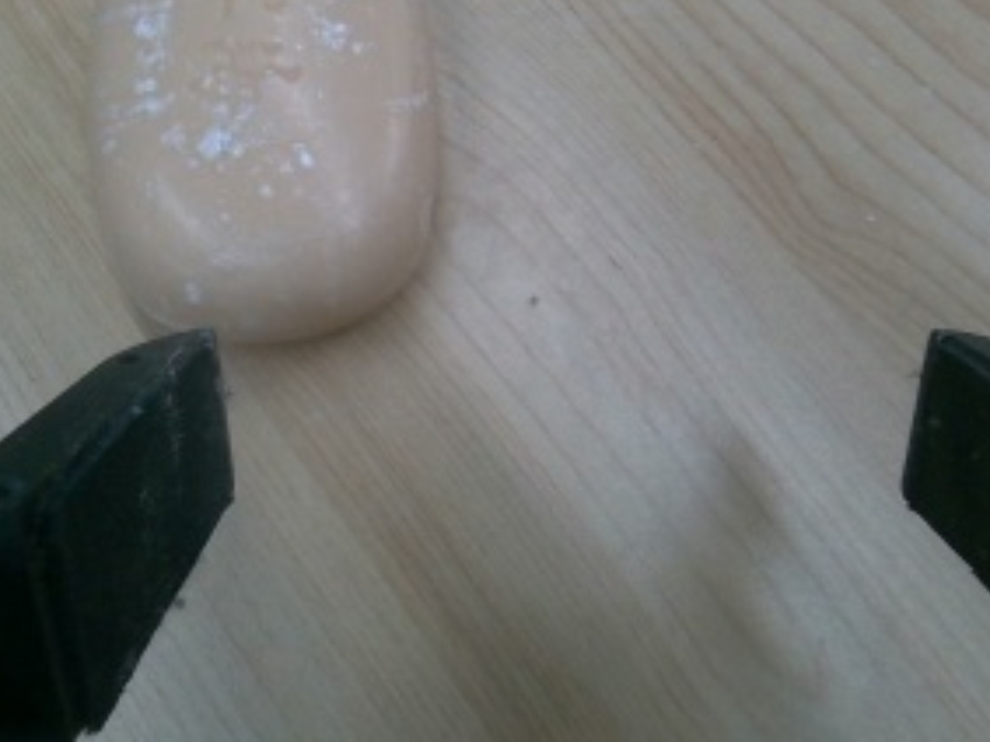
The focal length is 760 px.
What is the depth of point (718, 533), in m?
0.12
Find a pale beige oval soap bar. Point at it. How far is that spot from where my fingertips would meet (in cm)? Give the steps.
Where the fingertips would meet: at (566, 365), depth ≈ 11.2 cm
Pale beige oval soap bar: at (264, 89), depth ≈ 11.7 cm
Forward = object depth - fingertip depth = 11.7 - 11.2 = 0.5 cm
Right of the fingertips ≈ -4.6 cm
Down from the fingertips ≈ -4.2 cm
Straight-line distance = sqrt(forward^2 + right^2 + down^2) = sqrt(0.5^2 + (-4.6)^2 + (-4.2)^2) = 6.2 cm
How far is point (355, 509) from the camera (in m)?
0.12
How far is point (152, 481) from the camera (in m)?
0.08
